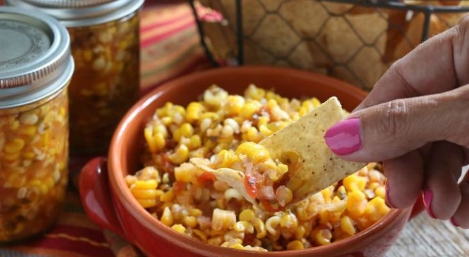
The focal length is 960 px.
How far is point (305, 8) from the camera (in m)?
0.50
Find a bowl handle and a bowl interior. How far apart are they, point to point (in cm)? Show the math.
Bowl handle: pixel (98, 196), depth ≈ 43.5 cm
Bowl interior: pixel (232, 84), depth ≈ 49.6 cm
Difference across the image ≈ 8.1 cm
Depth difference = 49.6 - 43.5 = 6.1 cm
Total distance = √(difference across the image² + depth difference²) = √(8.1² + 6.1²) = 10.1 cm
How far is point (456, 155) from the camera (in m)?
0.40
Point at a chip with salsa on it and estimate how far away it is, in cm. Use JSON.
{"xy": [288, 161], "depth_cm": 40.8}
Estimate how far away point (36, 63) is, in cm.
41.2
